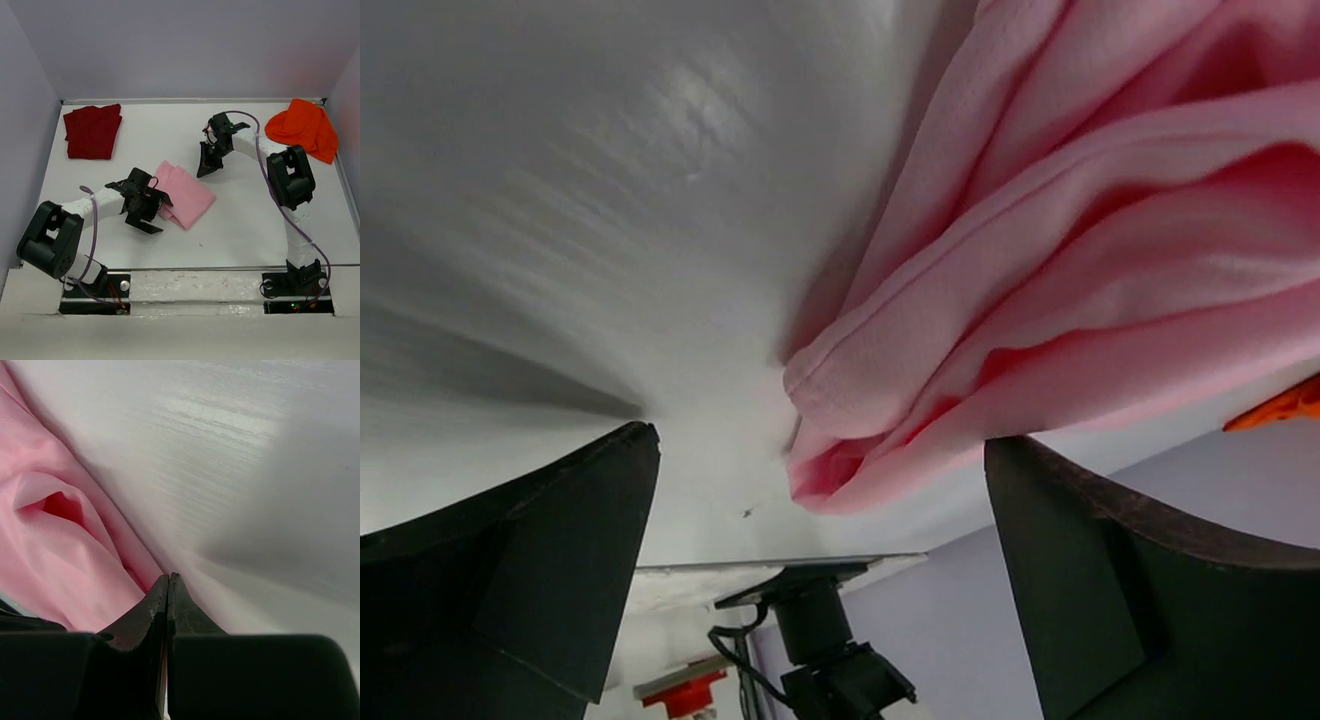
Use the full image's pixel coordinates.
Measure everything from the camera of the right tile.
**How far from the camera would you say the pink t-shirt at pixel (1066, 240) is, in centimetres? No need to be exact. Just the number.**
11

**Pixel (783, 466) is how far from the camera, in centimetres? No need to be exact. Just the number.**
23

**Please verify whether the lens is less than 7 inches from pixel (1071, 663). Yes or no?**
Yes

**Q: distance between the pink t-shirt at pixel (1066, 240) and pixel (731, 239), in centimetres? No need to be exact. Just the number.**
6

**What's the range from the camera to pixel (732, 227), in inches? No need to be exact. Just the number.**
4

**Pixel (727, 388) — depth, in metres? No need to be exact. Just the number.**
0.15

